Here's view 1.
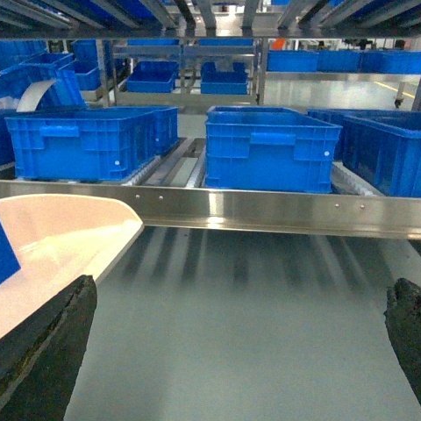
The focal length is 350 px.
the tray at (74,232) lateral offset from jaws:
15.1 cm to the left
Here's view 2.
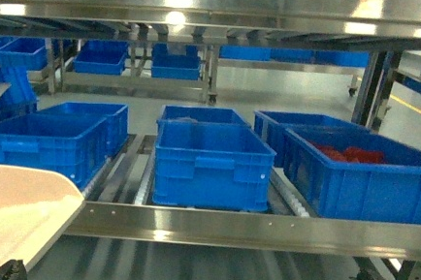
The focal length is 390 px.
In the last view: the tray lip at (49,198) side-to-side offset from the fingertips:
12.6 cm to the left
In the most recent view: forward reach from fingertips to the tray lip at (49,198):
26.0 cm
